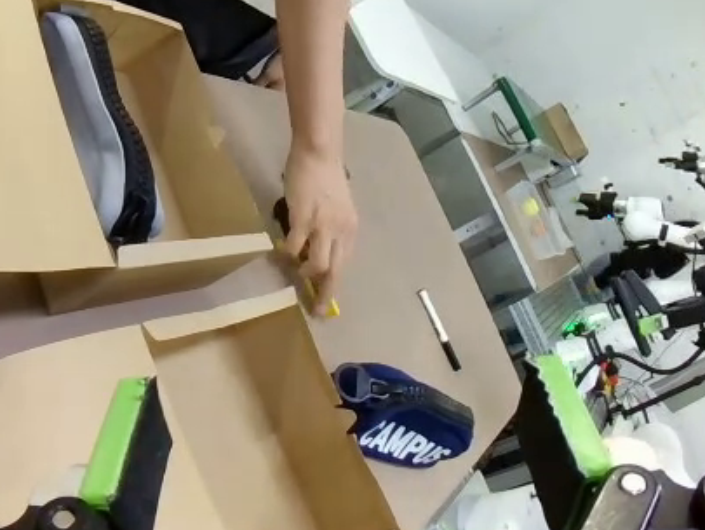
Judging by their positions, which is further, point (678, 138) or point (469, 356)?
point (678, 138)

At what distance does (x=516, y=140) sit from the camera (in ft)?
7.738

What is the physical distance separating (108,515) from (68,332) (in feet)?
1.232

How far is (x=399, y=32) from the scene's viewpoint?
5.328 ft

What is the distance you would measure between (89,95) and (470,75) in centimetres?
210.4

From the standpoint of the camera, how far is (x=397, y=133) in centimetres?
119.8

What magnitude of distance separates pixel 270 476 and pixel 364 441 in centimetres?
14.8

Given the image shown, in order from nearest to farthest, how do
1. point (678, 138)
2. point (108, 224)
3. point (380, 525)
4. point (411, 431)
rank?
point (108, 224), point (380, 525), point (411, 431), point (678, 138)

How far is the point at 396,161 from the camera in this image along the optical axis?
1130 mm

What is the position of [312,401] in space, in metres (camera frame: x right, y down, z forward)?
(-0.034, 0.121, 0.550)

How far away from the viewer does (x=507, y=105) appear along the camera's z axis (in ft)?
7.179

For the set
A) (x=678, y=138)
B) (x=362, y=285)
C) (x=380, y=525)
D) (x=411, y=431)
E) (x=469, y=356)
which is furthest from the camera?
(x=678, y=138)

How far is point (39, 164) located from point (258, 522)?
1.113 ft

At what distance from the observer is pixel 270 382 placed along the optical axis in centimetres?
56.9

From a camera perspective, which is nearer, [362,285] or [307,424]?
[307,424]

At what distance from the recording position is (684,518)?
9.2 cm

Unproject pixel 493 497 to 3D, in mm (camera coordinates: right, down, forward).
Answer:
(249, 407, 1040)

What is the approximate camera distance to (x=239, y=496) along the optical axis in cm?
50.2

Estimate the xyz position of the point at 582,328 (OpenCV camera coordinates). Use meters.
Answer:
(0.848, 0.241, 2.225)

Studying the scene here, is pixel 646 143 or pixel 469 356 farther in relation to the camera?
pixel 646 143

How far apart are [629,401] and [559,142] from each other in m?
1.218

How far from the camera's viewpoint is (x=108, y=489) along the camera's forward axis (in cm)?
9.8

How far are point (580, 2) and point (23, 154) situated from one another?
3550 mm
